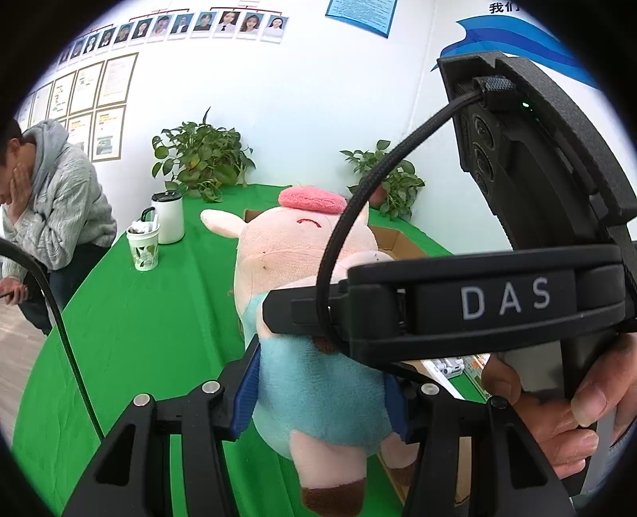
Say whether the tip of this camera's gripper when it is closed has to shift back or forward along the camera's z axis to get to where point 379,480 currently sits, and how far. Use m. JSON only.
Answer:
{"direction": "forward", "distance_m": 0.037}

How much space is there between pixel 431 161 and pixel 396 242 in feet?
2.055

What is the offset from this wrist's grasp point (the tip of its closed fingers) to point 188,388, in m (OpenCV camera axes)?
(-0.137, 0.083, 0.080)

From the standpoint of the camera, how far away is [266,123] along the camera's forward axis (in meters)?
0.967

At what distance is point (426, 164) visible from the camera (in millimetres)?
1014

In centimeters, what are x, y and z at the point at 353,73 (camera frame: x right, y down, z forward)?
(16.7, -101.2, 90.8)

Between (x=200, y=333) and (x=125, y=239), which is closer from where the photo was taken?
(x=200, y=333)

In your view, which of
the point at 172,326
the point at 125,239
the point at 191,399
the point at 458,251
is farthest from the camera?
the point at 458,251

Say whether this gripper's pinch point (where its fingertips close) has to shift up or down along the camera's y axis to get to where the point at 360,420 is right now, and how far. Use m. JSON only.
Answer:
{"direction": "down", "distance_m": 0.025}

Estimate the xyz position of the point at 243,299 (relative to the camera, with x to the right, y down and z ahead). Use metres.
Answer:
(-0.039, 0.012, 0.121)

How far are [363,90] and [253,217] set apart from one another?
1.001m

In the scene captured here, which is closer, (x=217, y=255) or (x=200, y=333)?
(x=200, y=333)

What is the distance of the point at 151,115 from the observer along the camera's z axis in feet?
2.488

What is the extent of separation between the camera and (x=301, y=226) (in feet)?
0.401

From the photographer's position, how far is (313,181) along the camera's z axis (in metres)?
1.182

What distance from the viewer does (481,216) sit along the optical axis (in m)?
0.753

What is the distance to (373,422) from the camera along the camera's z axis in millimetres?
88

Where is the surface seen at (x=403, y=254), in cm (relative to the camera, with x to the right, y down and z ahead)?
(22.6, -5.8, 63.8)

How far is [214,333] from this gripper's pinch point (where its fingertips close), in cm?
20.6

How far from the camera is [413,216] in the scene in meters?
1.126

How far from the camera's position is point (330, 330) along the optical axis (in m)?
0.072

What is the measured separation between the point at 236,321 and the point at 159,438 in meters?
0.268

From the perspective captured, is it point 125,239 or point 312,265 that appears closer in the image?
point 312,265

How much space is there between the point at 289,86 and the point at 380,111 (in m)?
0.485

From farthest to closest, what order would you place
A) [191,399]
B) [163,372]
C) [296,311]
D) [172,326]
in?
[172,326] > [163,372] > [296,311] > [191,399]

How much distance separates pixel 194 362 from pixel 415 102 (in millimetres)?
1481

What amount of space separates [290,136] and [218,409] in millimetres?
1201
